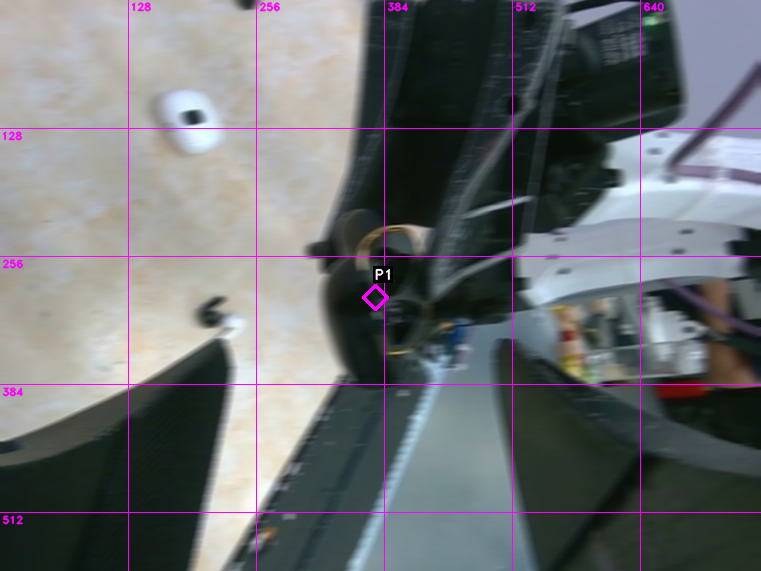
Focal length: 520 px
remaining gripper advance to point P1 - 20 millimetres
